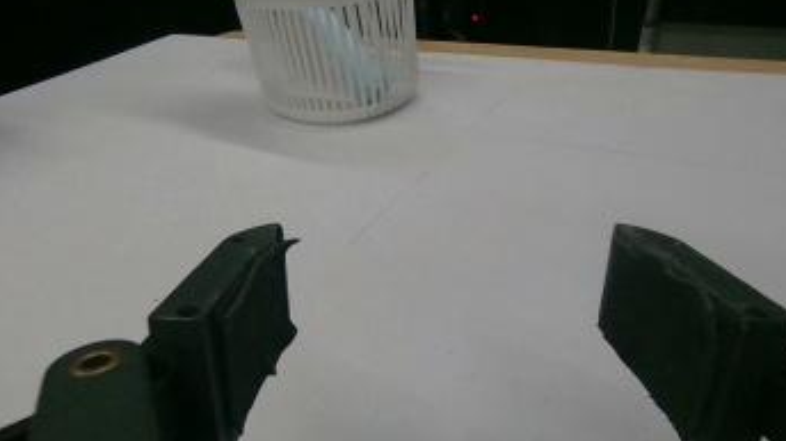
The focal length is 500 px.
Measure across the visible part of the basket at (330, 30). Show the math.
Real span ≈ 11.5 cm
Edge pixels: (252, 52), (414, 40)
Span in pixels = sqrt((414 - 252)^2 + (52 - 40)^2) = 162 px
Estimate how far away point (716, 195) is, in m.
0.243
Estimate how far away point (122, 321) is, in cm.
21.6
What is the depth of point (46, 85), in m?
0.517
